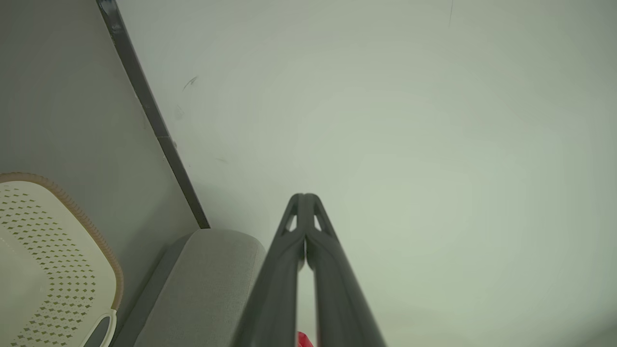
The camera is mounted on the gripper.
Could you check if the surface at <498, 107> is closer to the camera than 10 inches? Nope
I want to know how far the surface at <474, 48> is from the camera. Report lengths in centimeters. 42.4 centimeters
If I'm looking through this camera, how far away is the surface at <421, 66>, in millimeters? 445 millimeters
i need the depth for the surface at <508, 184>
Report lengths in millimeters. 561 millimeters
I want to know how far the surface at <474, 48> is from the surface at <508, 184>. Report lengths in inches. 13.7 inches
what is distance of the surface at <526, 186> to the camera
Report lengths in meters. 0.560 meters
